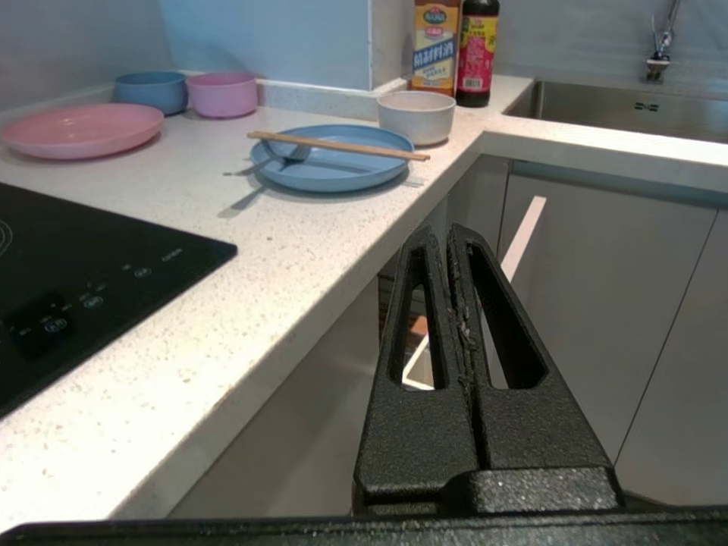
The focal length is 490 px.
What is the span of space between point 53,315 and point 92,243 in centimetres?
10.1

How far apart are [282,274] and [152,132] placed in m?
0.381

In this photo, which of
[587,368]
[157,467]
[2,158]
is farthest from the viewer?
[587,368]

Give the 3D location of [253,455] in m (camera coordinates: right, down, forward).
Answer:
(-0.089, 0.148, 0.401)

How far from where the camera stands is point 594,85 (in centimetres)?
104.7

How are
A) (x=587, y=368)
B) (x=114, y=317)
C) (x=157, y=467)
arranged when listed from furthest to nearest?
(x=587, y=368), (x=114, y=317), (x=157, y=467)

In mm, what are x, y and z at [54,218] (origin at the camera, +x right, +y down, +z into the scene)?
(-294, -52, 487)

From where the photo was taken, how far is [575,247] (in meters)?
0.789

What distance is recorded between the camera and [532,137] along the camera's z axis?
2.354ft

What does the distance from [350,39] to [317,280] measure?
1.619ft

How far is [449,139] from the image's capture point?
70.9 cm

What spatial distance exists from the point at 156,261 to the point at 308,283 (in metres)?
0.130

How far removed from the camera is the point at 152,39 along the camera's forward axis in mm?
879

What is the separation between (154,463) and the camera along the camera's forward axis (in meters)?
0.267

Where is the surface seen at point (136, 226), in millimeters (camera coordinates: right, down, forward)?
(-212, -43, 471)

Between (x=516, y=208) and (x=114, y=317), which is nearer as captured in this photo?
(x=114, y=317)

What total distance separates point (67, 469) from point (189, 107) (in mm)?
705

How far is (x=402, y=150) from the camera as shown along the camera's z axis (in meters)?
0.622

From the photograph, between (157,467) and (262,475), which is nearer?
(157,467)

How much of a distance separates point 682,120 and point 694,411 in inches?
23.79

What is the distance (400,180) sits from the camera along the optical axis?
1.921 feet

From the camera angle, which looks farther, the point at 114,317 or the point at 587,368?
the point at 587,368

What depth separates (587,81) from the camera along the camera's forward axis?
3.514 ft
